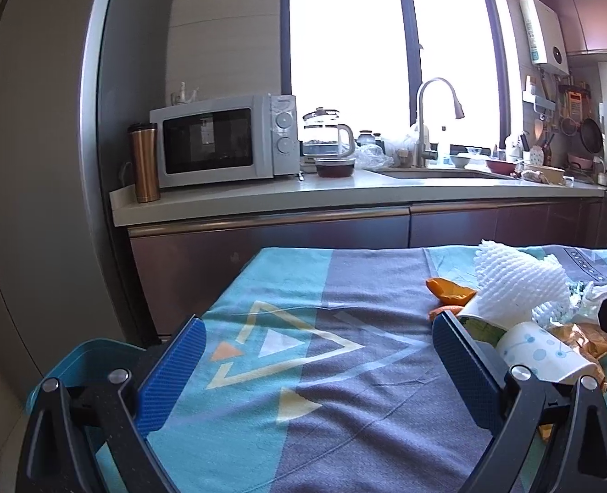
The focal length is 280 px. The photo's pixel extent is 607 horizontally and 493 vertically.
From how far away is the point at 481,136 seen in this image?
4.515ft

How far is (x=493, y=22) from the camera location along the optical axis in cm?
109.4

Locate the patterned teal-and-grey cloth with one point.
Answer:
(340, 397)

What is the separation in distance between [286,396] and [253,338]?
3.50 inches

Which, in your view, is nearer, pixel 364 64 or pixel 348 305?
pixel 348 305

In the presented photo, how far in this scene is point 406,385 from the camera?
20.9 cm

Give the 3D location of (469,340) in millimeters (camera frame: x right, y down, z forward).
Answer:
(58, 34, 83)

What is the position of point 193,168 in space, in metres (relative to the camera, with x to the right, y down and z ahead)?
(-0.328, -0.227, 0.770)

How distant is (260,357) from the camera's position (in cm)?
25.6

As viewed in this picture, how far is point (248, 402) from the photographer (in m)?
0.20

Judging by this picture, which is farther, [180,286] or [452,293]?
[180,286]

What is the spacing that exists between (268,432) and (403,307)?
8.57 inches

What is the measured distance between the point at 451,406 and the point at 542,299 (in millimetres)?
138

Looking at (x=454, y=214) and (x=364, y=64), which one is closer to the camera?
(x=454, y=214)

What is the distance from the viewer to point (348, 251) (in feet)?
1.61

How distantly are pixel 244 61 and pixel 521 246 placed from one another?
4.314 ft

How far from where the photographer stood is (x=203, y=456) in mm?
150

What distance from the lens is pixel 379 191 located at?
665 mm
